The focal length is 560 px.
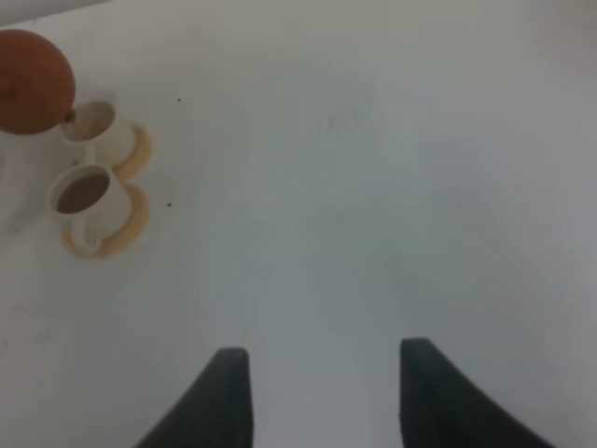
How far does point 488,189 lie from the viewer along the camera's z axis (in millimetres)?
448

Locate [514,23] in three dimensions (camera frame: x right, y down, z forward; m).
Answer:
(0.213, -0.199, 0.555)

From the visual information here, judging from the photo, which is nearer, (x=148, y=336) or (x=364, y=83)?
(x=148, y=336)

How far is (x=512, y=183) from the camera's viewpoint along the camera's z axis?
0.448 meters

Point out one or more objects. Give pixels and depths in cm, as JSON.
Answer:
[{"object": "cups", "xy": [86, 192], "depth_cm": 48.0}, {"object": "teapot", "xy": [34, 82], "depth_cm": 45.0}]

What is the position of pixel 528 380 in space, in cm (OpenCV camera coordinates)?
(14.7, 9.7, 35.9)

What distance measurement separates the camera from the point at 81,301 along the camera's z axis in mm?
460

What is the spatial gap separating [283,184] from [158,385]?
19.4 cm

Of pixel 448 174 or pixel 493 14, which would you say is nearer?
pixel 448 174

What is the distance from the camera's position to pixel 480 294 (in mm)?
398

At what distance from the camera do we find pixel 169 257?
0.469 m

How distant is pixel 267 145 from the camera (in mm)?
523

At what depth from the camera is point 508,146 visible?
47.0 centimetres

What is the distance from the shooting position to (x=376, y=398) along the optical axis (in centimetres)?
37.0

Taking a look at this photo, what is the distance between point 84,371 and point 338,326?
192 mm

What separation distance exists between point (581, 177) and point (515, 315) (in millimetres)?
133

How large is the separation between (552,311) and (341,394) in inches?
6.00

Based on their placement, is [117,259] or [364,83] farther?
[364,83]
